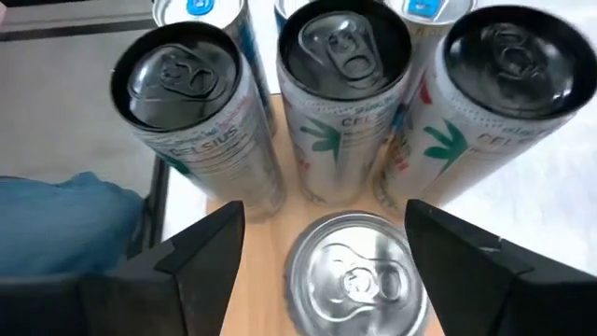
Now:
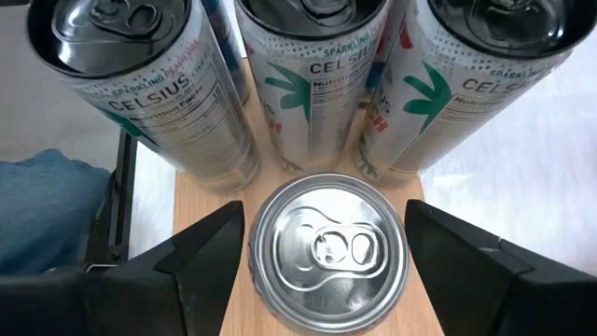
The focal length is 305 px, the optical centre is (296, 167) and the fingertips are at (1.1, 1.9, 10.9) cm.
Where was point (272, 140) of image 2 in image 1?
[299, 175]
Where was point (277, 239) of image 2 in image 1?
[311, 272]
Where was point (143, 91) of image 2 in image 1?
[199, 141]
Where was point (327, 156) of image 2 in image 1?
[350, 190]
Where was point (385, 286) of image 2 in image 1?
[411, 318]
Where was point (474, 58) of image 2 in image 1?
[487, 117]
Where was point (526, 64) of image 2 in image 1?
[535, 124]
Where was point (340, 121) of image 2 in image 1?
[364, 161]
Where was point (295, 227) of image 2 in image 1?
[327, 262]
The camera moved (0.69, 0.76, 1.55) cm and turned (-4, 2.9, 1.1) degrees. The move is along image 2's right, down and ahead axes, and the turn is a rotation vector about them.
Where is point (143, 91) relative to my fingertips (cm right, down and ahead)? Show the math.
Match in image 1: (199, 141)
Lens distortion: small
With the camera's turn undone = (199, 141) rotated by (4, -2.9, -1.1) degrees = (180, 121)
Shift in x = 180 - 143 = 37 px
Pixels from centre = 180 - 296 = -116 px
Depth = (focal length * move right - pixels from centre * move ahead) / shift = (305 * 0.69 - (-116) * 1.55) / 37 = (210.45 - (-179.8)) / 37 = 390.25 / 37 = 10.5 cm
Right of the camera = (x - centre x) * depth / focal length = (143 - 296) * 10.5 / 305 = -5.3 cm
Down from the camera = (y - centre y) * depth / focal length = (91 - 167) * 10.5 / 305 = -2.6 cm
Offset = (right, down, depth) - fingertips = (-5.3, -2.6, 10.5) - (1.1, 1.9, 10.9) = (-6.4, -4.5, -0.4) cm
Is that point where the fingertips would close? no
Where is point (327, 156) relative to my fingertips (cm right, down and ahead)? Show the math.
Match in image 1: (350, 190)
Lens distortion: small
With the camera's turn undone = (350, 190) rotated by (4, -2.9, -1.1) degrees = (334, 168)
Shift in y = 168 - 156 = 12 px
Pixels from centre = 168 - 167 = 1 px
Depth = (focal length * move down - pixels from centre * move ahead) / shift = (305 * 0.76 - 1 * 1.55) / 12 = (231.8 - 1.55) / 12 = 230.25 / 12 = 19.2 cm
Right of the camera = (x - centre x) * depth / focal length = (327 - 296) * 19.2 / 305 = 2.0 cm
Down from the camera = (y - centre y) * depth / focal length = (156 - 167) * 19.2 / 305 = -0.7 cm
Offset = (right, down, depth) - fingertips = (2.0, -0.7, 19.2) - (1.1, 1.9, 10.9) = (0.9, -2.6, 8.3) cm
Is that point where the fingertips would close? no
